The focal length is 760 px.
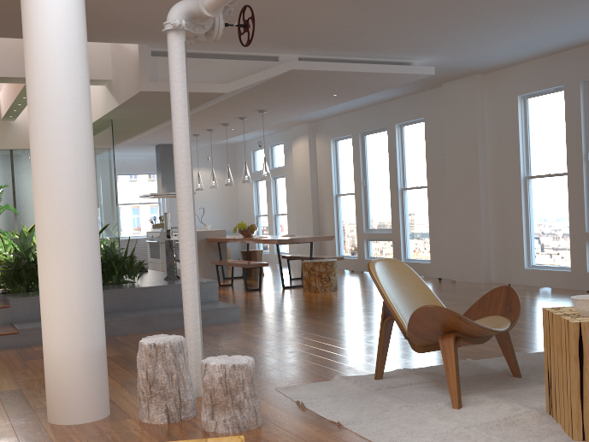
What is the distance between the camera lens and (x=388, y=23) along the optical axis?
6.93 meters

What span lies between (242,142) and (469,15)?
10637 mm

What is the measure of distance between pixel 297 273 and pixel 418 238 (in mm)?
2559

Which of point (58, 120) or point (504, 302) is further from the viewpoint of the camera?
point (504, 302)

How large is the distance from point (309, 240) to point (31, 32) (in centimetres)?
676

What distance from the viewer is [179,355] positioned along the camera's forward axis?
12.7ft

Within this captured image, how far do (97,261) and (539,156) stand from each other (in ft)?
22.0

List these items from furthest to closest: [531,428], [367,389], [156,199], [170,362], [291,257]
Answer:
[156,199]
[291,257]
[367,389]
[170,362]
[531,428]

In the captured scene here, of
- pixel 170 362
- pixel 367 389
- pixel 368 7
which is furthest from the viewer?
pixel 368 7

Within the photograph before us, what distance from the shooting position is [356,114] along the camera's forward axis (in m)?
12.8

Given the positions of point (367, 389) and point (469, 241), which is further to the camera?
point (469, 241)

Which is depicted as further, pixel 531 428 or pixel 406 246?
pixel 406 246

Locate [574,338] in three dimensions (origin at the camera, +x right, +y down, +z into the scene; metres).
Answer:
(1.17, 0.49, 3.16)

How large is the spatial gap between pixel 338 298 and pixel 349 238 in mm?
4454

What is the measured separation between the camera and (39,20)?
3861 mm

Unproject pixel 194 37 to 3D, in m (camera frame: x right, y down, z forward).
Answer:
(-0.64, -1.17, 4.86)

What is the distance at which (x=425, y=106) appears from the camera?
36.4 feet

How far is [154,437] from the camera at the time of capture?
11.7 feet

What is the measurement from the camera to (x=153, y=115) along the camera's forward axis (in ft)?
29.2

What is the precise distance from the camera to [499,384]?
4.29 m

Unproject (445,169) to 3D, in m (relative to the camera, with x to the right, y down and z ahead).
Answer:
(2.08, -0.70, 10.52)

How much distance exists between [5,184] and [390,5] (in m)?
7.70

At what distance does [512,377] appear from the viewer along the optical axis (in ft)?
14.5
